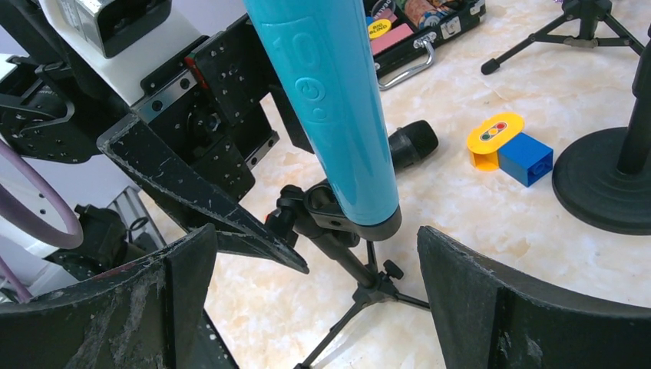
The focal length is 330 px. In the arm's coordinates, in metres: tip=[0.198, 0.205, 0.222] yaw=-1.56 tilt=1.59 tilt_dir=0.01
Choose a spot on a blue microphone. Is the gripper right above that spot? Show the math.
Blue microphone: pixel (335, 94)
Spot straight below the gripper: (427, 352)
Gap right in the picture: about 0.034 m (measured parallel to the ground, though from here the point appears left of the landing spot)
Gap up in the picture: about 0.015 m
Picture right, in the arm's axes = (cos(yaw), sin(yaw)) = (cos(-1.56), sin(-1.56)) = (0.011, -1.000)
Picture up, in the arm's axes = (-sin(yaw), cos(yaw)) = (1.000, 0.011)
Move = gap right * picture right + gap up * picture up = 0.034 * (0.011, -1.000) + 0.015 * (1.000, 0.011) = (0.015, -0.034) m
Goal = tip + move = (0.198, 0.205) + (0.015, -0.034) = (0.213, 0.171) m
Distance to move = sqrt(0.015^2 + (-0.034)^2) = 0.037 m
Lined up (within 0.02 m)? 0.037 >= 0.02, so no
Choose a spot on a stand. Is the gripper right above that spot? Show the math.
Stand: pixel (297, 217)
Spot straight below the gripper: (427, 352)
Gap right in the picture: about -0.032 m
Gap up in the picture: about 0.040 m
Picture right, in the arm's axes = (cos(yaw), sin(yaw)) = (cos(-1.56), sin(-1.56)) = (0.011, -1.000)
Picture up, in the arm's axes = (-sin(yaw), cos(yaw)) = (1.000, 0.011)
Move = gap right * picture right + gap up * picture up = -0.032 * (0.011, -1.000) + 0.040 * (1.000, 0.011) = (0.040, 0.032) m
Goal = tip + move = (0.198, 0.205) + (0.040, 0.032) = (0.238, 0.237) m
Distance to move = sqrt(0.040^2 + 0.032^2) = 0.051 m
Lined up (within 0.02 m)? 0.051 >= 0.02, so no
